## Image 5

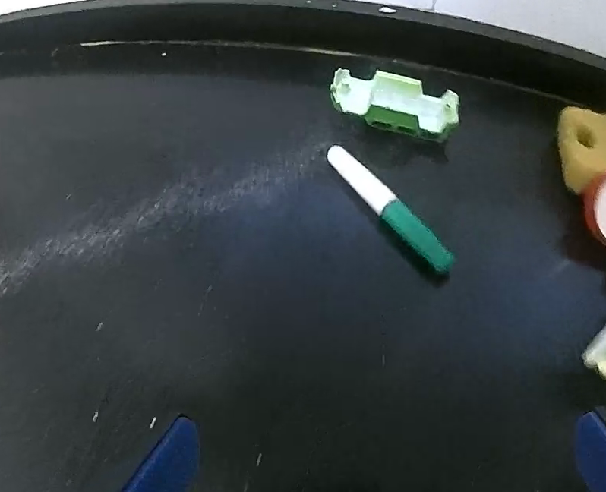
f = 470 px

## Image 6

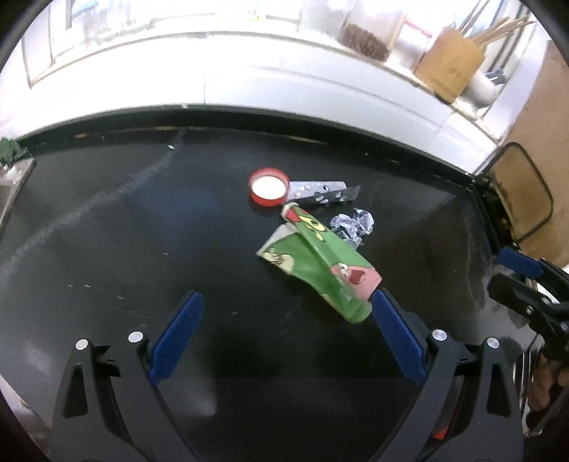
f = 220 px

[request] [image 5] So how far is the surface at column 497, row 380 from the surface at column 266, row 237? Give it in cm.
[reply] 14 cm
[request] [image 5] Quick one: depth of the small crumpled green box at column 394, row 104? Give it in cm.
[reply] 28 cm
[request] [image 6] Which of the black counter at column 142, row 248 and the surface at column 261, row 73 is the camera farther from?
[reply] the surface at column 261, row 73
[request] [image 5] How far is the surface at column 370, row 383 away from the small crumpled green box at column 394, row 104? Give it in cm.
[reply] 17 cm
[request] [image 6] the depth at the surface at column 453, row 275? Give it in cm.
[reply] 29 cm
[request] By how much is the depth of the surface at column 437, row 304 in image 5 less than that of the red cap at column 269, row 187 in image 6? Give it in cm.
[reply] 5 cm
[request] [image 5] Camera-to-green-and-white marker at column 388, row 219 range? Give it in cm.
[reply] 25 cm
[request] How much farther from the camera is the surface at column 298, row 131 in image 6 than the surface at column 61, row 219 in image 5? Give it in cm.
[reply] 8 cm
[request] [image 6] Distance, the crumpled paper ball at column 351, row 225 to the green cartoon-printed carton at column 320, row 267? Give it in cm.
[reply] 8 cm
